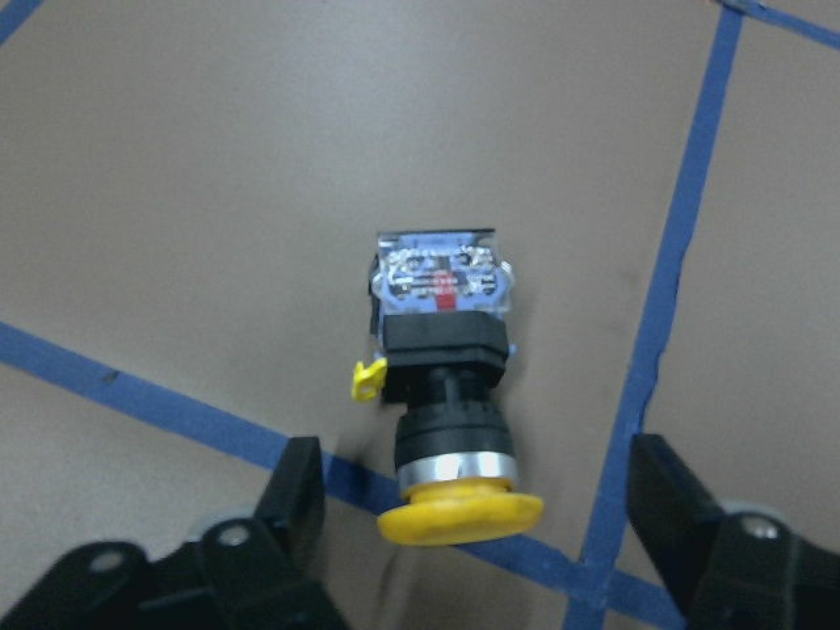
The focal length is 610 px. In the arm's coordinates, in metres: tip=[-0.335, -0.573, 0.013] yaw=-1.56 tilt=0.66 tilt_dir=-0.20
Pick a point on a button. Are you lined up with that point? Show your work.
Button: at (444, 381)
Spot straight below the gripper: (474, 461)
Error right in the image ≈ -0.011 m
Error up in the image ≈ 0.015 m
Image right, in the arm's axes = (cos(yaw), sin(yaw)) = (cos(-1.56), sin(-1.56)) = (0.011, -1.000)
Image up, in the arm's axes = (-sin(yaw), cos(yaw)) = (1.000, 0.011)
Move = error right * image right + error up * image up = -0.011 * (0.011, -1.000) + 0.015 * (1.000, 0.011) = (0.015, 0.011) m
Goal = tip + move = (-0.335, -0.573) + (0.015, 0.011) = (-0.320, -0.562) m
Distance to move = sqrt(0.015^2 + 0.011^2) = 0.019 m
Lined up (within 0.02 m)? 0.019 < 0.02, so yes
